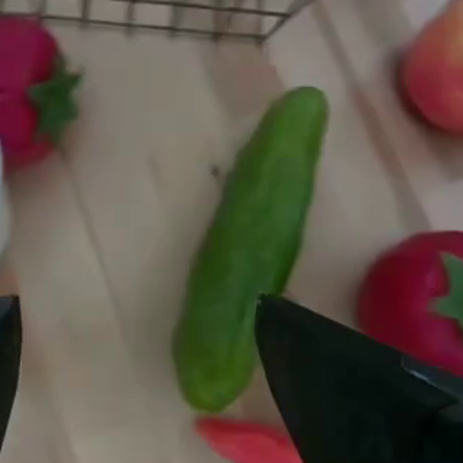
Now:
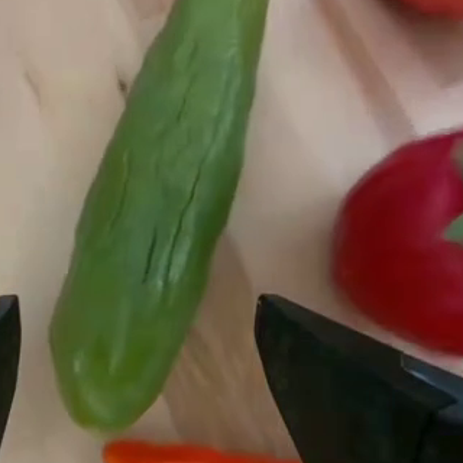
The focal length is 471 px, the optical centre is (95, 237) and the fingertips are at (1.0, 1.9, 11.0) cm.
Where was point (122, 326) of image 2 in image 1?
[224, 351]
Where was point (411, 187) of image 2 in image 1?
[411, 272]
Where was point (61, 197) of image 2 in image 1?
[171, 253]
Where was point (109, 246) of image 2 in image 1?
[213, 297]
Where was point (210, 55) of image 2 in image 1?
[287, 170]
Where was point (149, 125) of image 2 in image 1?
[243, 217]
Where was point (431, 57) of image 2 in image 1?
[443, 159]
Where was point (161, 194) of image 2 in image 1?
[251, 265]
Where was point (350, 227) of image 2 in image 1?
[372, 291]
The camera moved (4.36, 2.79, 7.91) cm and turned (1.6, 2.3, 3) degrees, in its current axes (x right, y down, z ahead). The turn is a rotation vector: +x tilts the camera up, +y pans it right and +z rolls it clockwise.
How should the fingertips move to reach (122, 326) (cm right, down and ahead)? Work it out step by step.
Same point in image 1: (224, 351)
Lens distortion: small
With the camera's turn undone = (224, 351) rotated by (-1.6, -2.3, -3) degrees = (211, 357)
Parallax in x = 211 − 122 = 89 px
Pixels from centre = 211 − 95 = 116 px
Depth = (focal length × move right − pixels from centre × move ahead) ÷ parallax = (471 × 4.36 − 116 × 7.91) ÷ 89 = (2053.56 − 917.56) ÷ 89 = 1136 ÷ 89 = 12.8 cm
Right of the camera = (x − centre x) × depth ÷ focal length = (122 − 95) × 12.8 ÷ 471 = 0.7 cm
Down from the camera = (y − centre y) × depth ÷ focal length = (326 − 237) × 12.8 ÷ 471 = 2.4 cm
Offset = (right, down, depth) − fingertips = (0.7, 2.4, 12.8) − (1.0, 1.9, 11.0) = (-0.3, 0.5, 1.8) cm
Between the fingers? maybe
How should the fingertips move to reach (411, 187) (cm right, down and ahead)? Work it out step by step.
Same point in image 1: (411, 272)
Lens distortion: small
With the camera's turn undone = (411, 272) rotated by (-1.6, -2.3, -3) degrees = (387, 268)
Parallax in y = 268 − 187 = 81 px
Pixels from centre = 268 − 237 = 31 px
Depth = (focal length × move down − pixels from centre × move ahead) ÷ parallax = (471 × 2.79 − 31 × 7.91) ÷ 81 = (1314.09 − 245.21) ÷ 81 = 1068.88 ÷ 81 = 13.2 cm
Right of the camera = (x − centre x) × depth ÷ focal length = (411 − 95) × 13.2 ÷ 471 = 8.9 cm
Down from the camera = (y − centre y) × depth ÷ focal length = (187 − 237) × 13.2 ÷ 471 = -1.4 cm
Offset = (right, down, depth) − fingertips = (8.9, -1.4, 13.2) − (1.0, 1.9, 11.0) = (7.9, -3.3, 2.2) cm
Between the fingers? no
